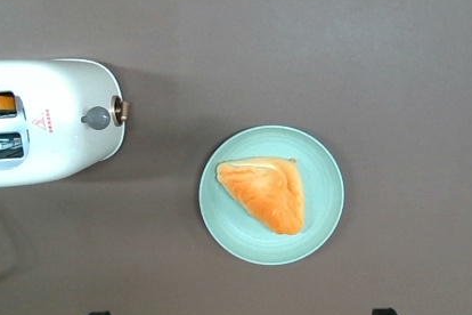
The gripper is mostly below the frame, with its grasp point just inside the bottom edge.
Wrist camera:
Q: how far from the toaster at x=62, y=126 are the gripper tips right now
Use centimeters.
A: 36.2cm away.
